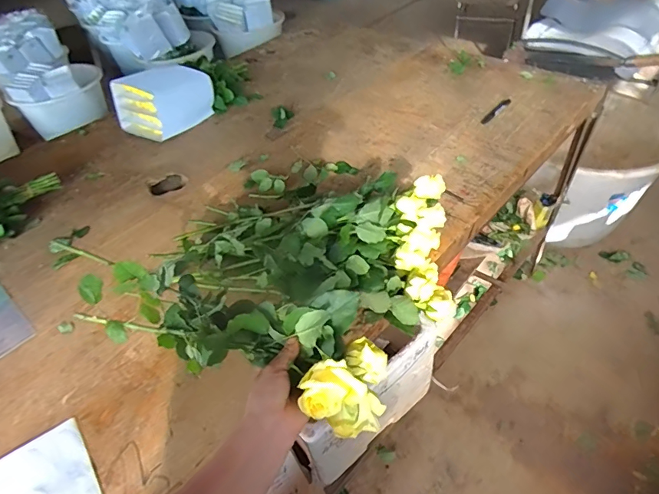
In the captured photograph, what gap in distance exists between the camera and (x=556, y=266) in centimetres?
182.3

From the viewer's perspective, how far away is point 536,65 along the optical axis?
132.2 cm

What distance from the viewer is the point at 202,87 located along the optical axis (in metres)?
1.28

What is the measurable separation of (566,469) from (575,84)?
111.0 centimetres

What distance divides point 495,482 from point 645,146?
1.47 m

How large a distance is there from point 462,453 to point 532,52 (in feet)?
4.07

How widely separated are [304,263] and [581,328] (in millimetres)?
1365

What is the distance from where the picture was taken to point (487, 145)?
108.2 cm

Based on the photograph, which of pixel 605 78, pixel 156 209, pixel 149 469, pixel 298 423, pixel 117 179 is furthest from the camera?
pixel 605 78

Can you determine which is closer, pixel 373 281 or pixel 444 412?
pixel 373 281

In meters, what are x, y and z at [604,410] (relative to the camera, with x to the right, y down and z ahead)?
(0.891, 0.530, 1.414)

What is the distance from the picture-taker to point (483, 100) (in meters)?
1.22

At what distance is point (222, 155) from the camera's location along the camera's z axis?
115.1 cm

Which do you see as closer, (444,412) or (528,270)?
(444,412)

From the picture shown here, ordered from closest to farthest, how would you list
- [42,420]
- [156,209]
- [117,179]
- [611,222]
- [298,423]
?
[298,423], [42,420], [156,209], [117,179], [611,222]

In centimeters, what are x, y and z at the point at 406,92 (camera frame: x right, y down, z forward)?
(22.8, -46.0, 129.7)

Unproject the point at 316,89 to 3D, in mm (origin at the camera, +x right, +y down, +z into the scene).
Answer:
(-41, -500, 1381)

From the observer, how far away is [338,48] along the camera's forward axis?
1525mm

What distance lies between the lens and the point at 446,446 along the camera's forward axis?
134.9 cm

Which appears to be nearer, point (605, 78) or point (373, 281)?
point (373, 281)

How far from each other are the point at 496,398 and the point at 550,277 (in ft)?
2.04

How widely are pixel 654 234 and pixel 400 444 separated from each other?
4.620 ft

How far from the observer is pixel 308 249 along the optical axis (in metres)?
0.73
